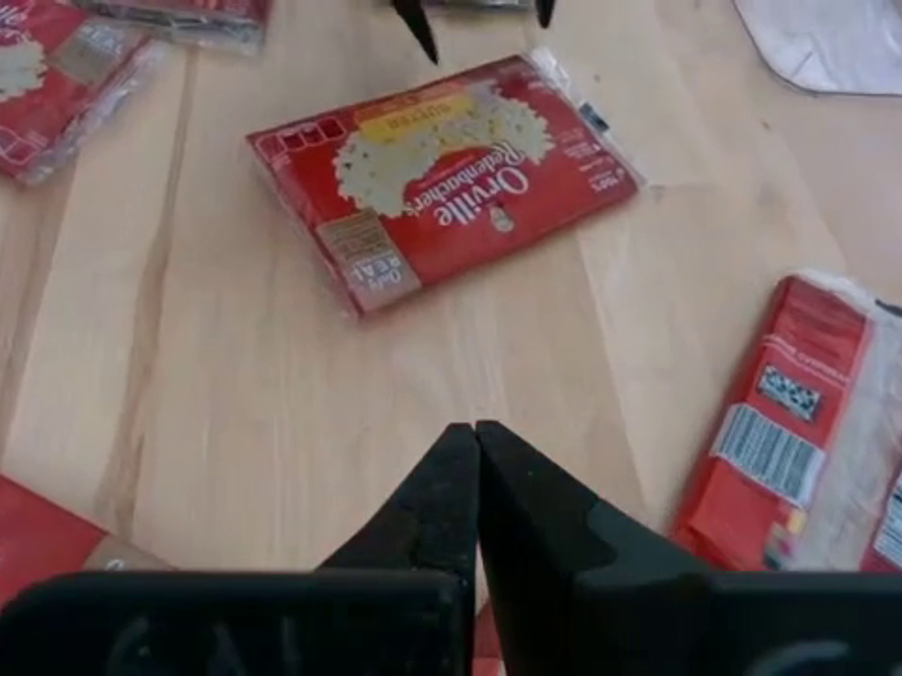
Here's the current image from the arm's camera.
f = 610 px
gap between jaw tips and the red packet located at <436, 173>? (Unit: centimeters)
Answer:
19.2 cm
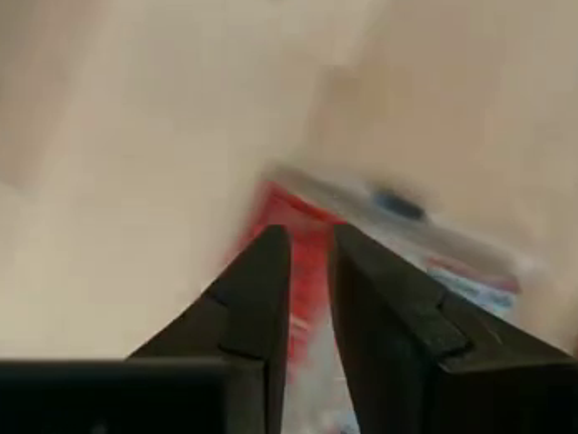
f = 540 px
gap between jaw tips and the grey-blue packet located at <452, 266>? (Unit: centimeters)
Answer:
12.1 cm
